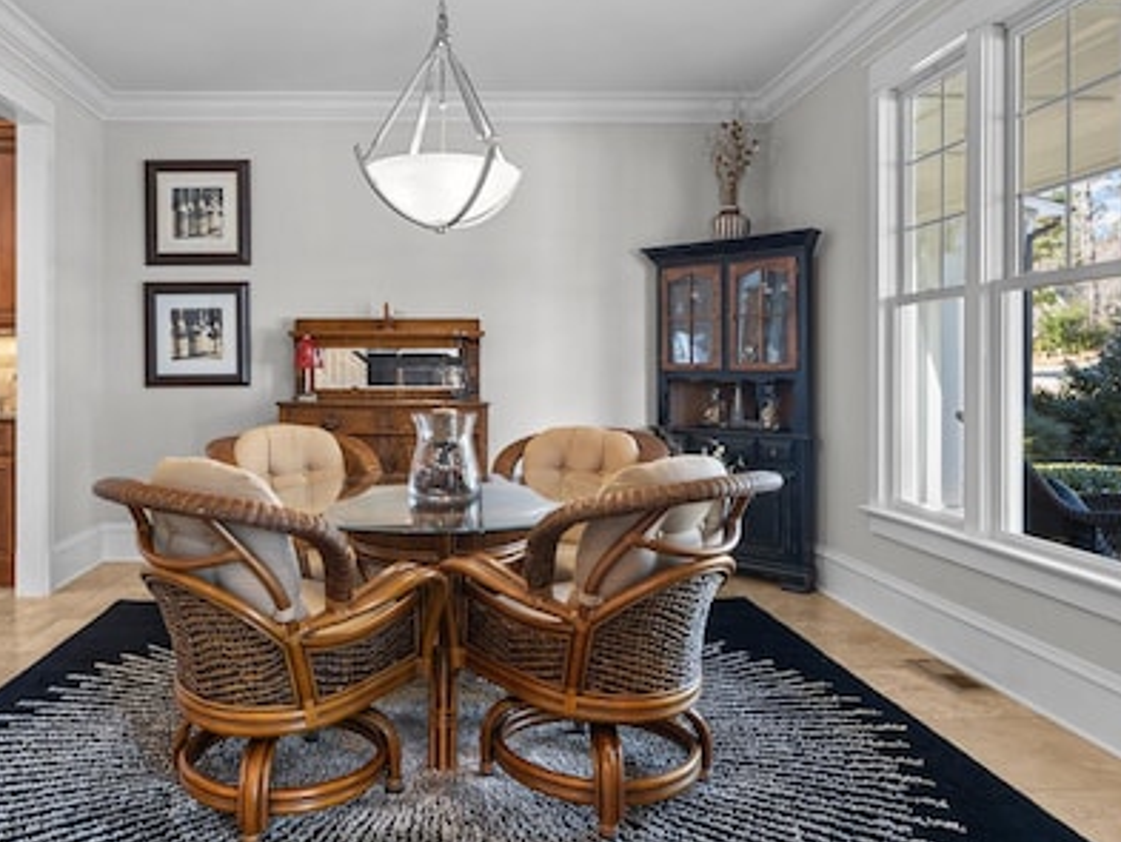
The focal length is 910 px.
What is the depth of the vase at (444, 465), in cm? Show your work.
Edge pixels: (443, 407), (443, 510)
True size ~ 31.8 cm
Size in the image = 510 - 407 = 103 px
Depth = focal length * true size / size in the image = 910 * 31.8 / 103 = 281.0 cm
